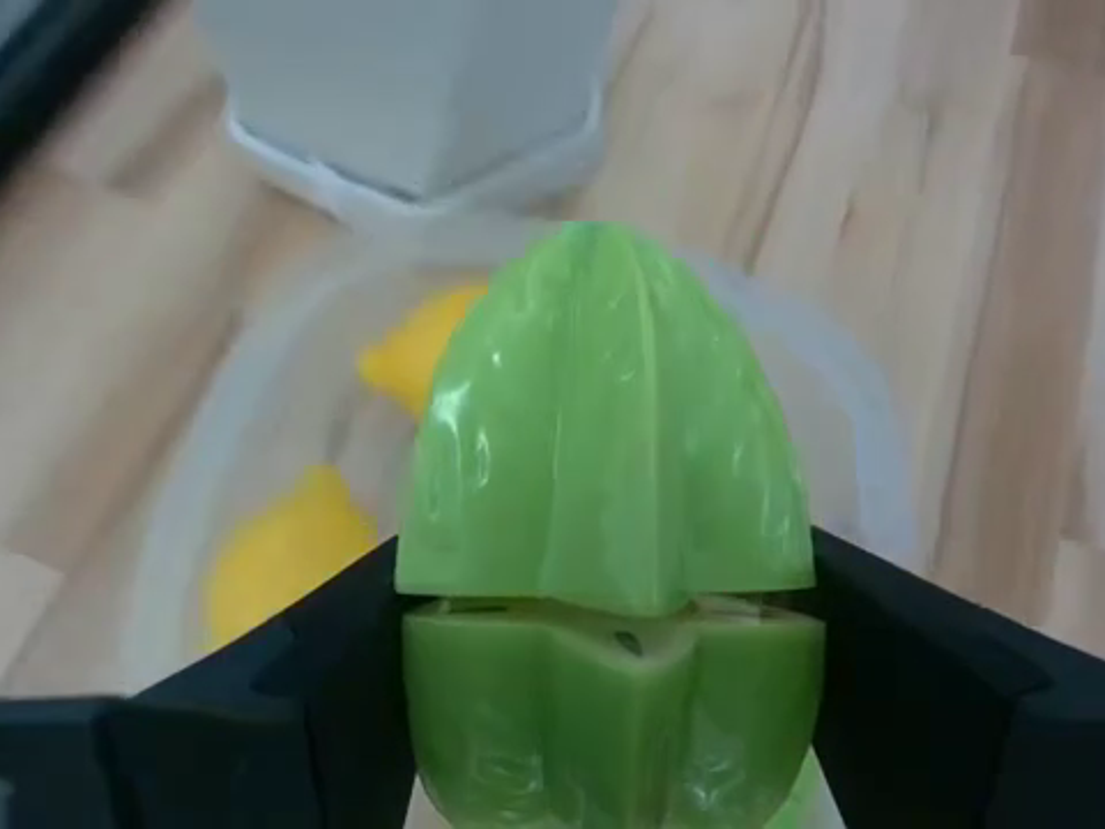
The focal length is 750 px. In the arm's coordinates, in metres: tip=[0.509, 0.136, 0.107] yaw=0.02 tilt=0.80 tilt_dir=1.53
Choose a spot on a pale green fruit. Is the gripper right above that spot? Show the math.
Pale green fruit: pixel (608, 530)
Spot straight below the gripper: (600, 552)
Offset right in the picture ~ -0.004 m
Offset up in the picture ~ -0.007 m (measured in the arm's xy plane; from this camera angle, the point appears above the landing spot)
Picture right, in the arm's axes = (cos(yaw), sin(yaw)) = (cos(0.02), sin(0.02)) = (1.000, 0.020)
Picture up, in the arm's axes = (-sin(yaw), cos(yaw)) = (-0.020, 1.000)
Move = offset right * picture right + offset up * picture up = -0.004 * (1.000, 0.020) + (-0.007) * (-0.020, 1.000) = (-0.004, -0.007) m
Goal = tip + move = (0.509, 0.136) + (-0.004, -0.007) = (0.505, 0.129) m
Distance to move = sqrt((-0.004)**2 + (-0.007)**2) = 0.008 m
Lined up (within 0.02 m)? 0.008 < 0.02, so yes
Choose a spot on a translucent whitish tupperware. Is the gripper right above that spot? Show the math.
Translucent whitish tupperware: pixel (859, 438)
Spot straight below the gripper: (600, 552)
Offset right in the picture ~ 0.075 m
Offset up in the picture ~ 0.047 m
Picture right, in the arm's axes = (cos(yaw), sin(yaw)) = (cos(0.02), sin(0.02)) = (1.000, 0.020)
Picture up, in the arm's axes = (-sin(yaw), cos(yaw)) = (-0.020, 1.000)
Move = offset right * picture right + offset up * picture up = 0.075 * (1.000, 0.020) + 0.047 * (-0.020, 1.000) = (0.074, 0.049) m
Goal = tip + move = (0.509, 0.136) + (0.074, 0.049) = (0.583, 0.185) m
Distance to move = sqrt(0.074**2 + 0.049**2) = 0.089 m
Lined up (within 0.02 m)? 0.089 >= 0.02, so no
